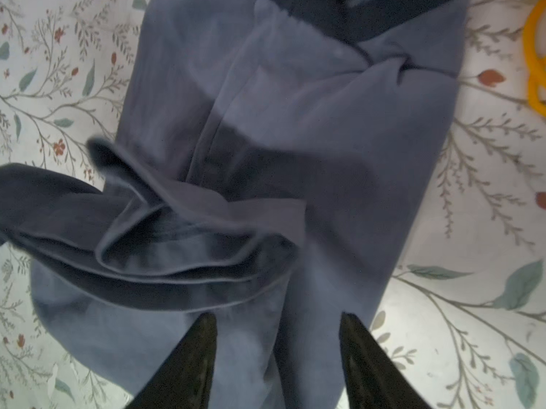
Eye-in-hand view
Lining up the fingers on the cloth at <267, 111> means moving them 0.3 inches to the left and 2.5 inches up.
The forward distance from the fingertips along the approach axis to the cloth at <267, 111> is 3.4 inches.
